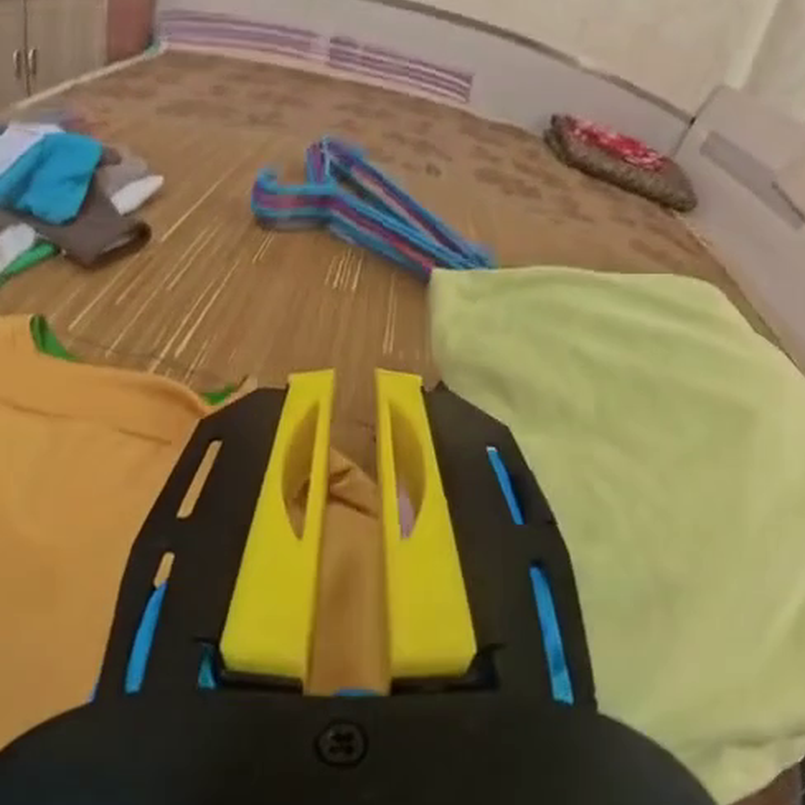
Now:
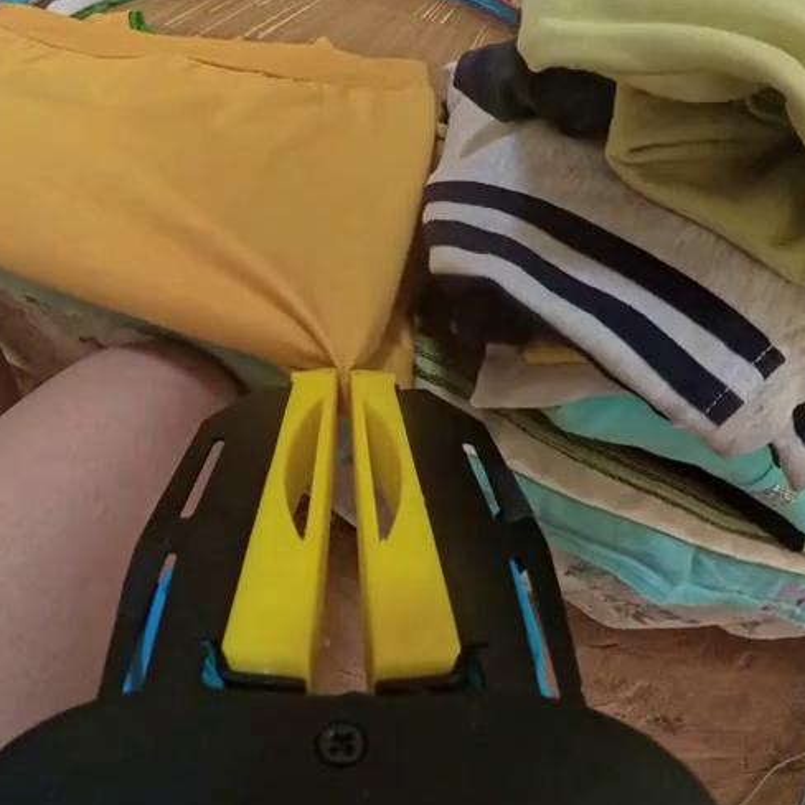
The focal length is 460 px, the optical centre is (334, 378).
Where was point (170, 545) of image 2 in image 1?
on the gripper
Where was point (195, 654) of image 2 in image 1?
on the gripper
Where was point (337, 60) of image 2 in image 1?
hidden
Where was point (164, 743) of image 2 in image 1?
on the gripper
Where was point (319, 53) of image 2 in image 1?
hidden
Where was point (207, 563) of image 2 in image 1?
on the gripper
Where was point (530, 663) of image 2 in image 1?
on the gripper
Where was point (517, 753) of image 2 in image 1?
on the gripper
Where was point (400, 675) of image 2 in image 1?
on the gripper
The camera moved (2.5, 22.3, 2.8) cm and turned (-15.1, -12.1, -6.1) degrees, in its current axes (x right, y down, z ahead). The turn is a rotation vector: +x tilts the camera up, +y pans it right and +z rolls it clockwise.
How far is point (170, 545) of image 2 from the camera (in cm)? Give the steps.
Same point in image 1: it moves with the camera, so can't triangulate
Estimated depth ≈ 7.4 cm
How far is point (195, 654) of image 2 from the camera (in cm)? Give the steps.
Same point in image 1: it moves with the camera, so can't triangulate
Estimated depth ≈ 5.8 cm
